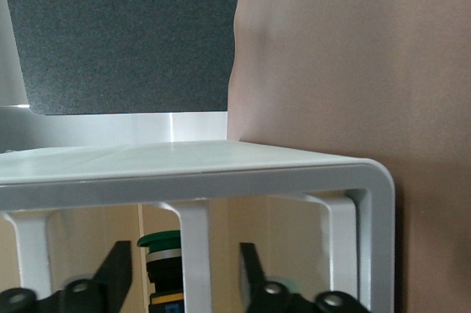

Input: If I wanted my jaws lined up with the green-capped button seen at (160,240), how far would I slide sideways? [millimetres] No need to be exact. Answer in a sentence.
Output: My estimate is 19 mm to the left.
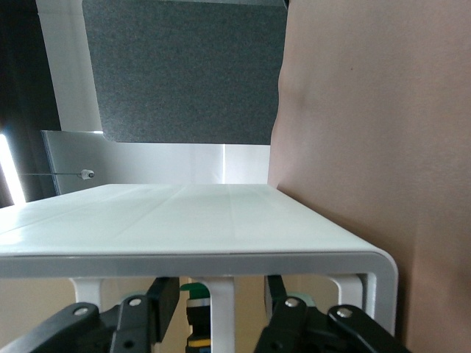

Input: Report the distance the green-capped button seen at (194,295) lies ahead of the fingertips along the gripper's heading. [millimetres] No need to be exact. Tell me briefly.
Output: Still 55 mm.
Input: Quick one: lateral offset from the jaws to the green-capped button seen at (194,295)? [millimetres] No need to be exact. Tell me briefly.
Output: 23 mm to the left, more or less.
